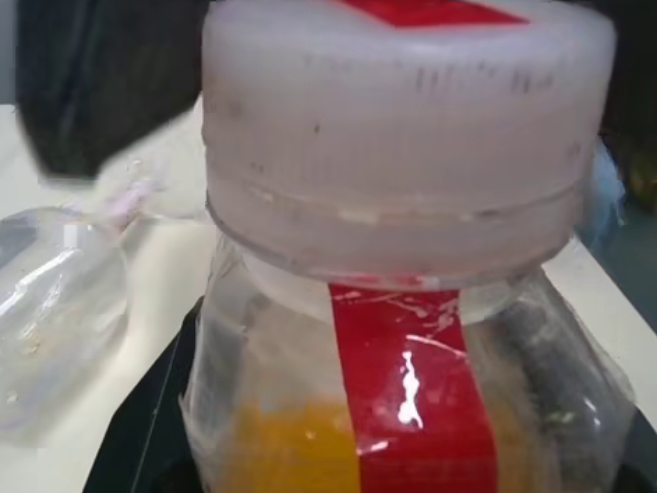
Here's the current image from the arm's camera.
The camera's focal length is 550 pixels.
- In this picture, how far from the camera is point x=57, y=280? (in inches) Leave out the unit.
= 9.2
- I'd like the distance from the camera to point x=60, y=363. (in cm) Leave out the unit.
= 24.2
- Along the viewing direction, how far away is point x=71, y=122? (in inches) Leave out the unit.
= 2.4
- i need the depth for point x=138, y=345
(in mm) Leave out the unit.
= 255
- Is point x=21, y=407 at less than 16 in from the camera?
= Yep.
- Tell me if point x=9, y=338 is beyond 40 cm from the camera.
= Nope.
